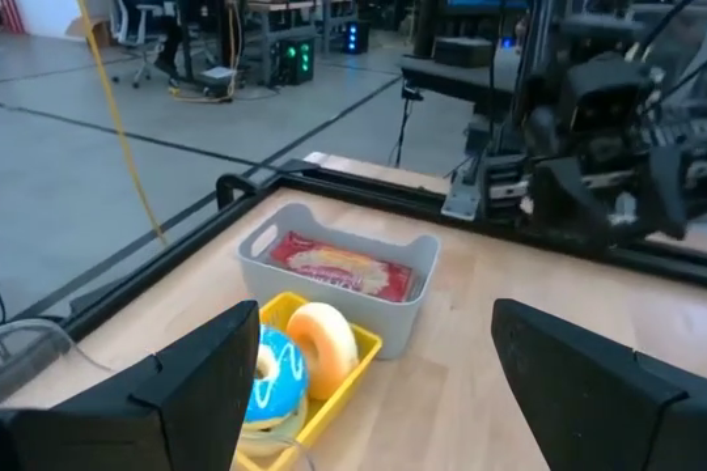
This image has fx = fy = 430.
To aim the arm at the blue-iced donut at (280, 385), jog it 51 mm to the left and 154 mm down.
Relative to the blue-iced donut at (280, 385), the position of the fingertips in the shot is higher.
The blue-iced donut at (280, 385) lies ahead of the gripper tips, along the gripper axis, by 163 mm.
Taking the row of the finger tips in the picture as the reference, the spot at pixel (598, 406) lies below it.
